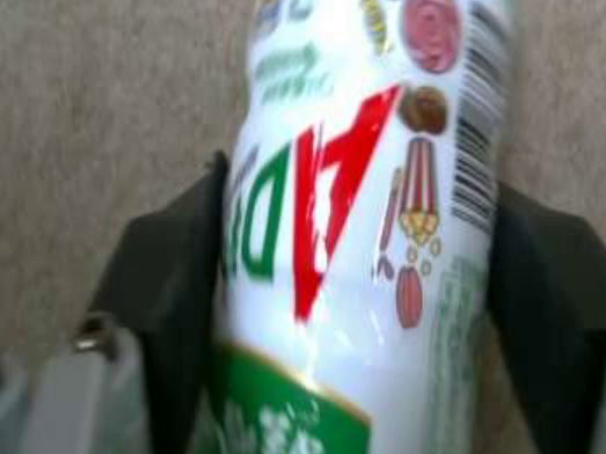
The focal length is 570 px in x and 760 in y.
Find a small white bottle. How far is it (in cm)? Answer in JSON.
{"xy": [363, 190], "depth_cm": 9.8}
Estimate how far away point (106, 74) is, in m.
0.150
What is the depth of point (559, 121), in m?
0.130
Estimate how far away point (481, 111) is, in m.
0.107
